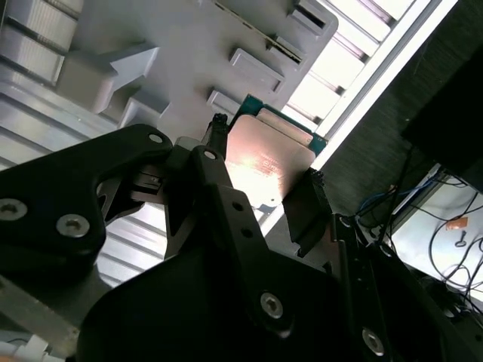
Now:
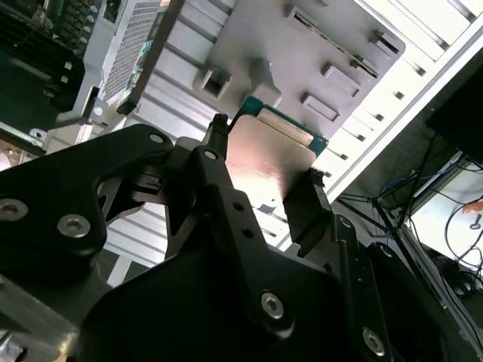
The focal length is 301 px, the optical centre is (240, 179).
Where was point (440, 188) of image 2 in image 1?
[420, 203]
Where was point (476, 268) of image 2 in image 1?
[465, 289]
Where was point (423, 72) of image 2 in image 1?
[367, 57]
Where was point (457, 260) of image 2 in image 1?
[444, 280]
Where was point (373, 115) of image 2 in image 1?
[309, 116]
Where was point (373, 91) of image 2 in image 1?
[304, 85]
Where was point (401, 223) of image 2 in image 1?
[382, 242]
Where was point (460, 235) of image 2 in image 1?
[445, 254]
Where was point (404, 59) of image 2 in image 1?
[339, 40]
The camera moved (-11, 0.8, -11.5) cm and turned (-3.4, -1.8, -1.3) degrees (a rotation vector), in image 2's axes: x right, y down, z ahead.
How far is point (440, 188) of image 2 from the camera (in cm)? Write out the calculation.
Same point in image 1: (420, 203)
Lens distortion: small
With the camera's turn undone = (420, 203) rotated by (3.4, 1.8, 1.3) degrees = (432, 190)
Shift in x = 432 - 440 = -8 px, too small to triangulate
Depth: about 134.1 cm
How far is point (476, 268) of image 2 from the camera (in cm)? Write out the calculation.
Same point in image 1: (465, 289)
Lens distortion: small
With the camera's turn undone = (465, 289) rotated by (3.4, 1.8, 1.3) degrees = (473, 277)
Shift in y = 277 - 268 = 9 px, too small to triangulate
Depth: about 162.3 cm
